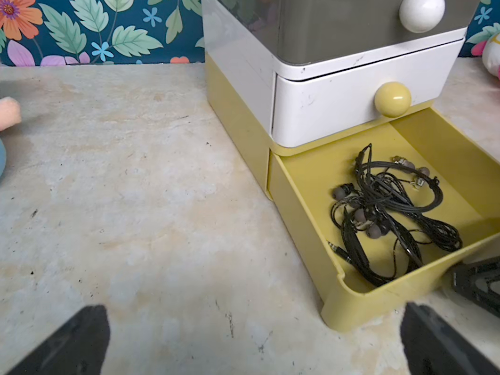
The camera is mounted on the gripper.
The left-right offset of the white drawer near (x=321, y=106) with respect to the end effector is 48mm to the right.
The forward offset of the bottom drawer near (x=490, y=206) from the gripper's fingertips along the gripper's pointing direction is 173mm.
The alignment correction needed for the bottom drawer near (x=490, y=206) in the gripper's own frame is 213mm to the right and 94mm down.
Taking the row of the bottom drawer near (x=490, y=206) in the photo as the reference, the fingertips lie below it.
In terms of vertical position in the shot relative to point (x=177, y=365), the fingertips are further up.
